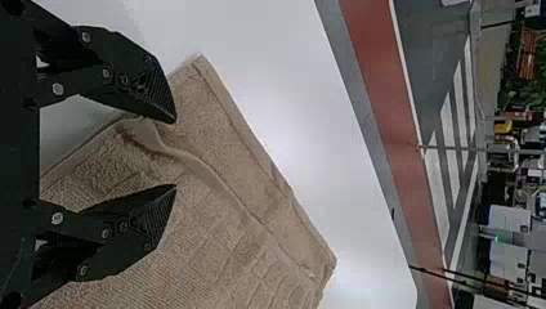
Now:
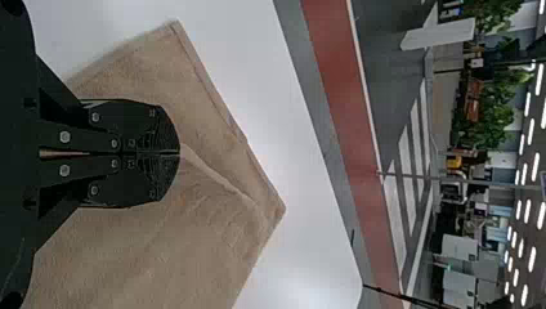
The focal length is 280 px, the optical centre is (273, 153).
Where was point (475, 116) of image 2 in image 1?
[530, 73]
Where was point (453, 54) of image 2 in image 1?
[505, 3]
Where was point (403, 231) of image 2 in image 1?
[446, 204]
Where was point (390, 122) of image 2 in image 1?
[431, 90]
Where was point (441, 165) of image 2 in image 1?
[488, 131]
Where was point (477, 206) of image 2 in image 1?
[529, 173]
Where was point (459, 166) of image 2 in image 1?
[509, 131]
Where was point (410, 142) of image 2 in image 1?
[453, 110]
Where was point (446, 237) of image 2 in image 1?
[494, 208]
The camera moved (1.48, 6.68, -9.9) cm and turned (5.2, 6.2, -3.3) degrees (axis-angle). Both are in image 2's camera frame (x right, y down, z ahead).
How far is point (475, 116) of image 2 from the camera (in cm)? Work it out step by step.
Match in image 1: (530, 73)
Lens distortion: small
Corrected for the turn = (530, 73) rotated by (-5.2, -6.2, 3.3) degrees = (478, 118)
Shift in x = 478 - 475 = 3 px, too small to triangulate
Estimated depth ≈ 875.8 cm
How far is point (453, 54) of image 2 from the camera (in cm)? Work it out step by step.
Match in image 1: (505, 3)
Lens distortion: small
Corrected for the turn = (505, 3) rotated by (-5.2, -6.2, 3.3) degrees = (457, 55)
Shift in x = 457 - 453 = 4 px, too small to triangulate
Estimated depth ≈ 728.9 cm
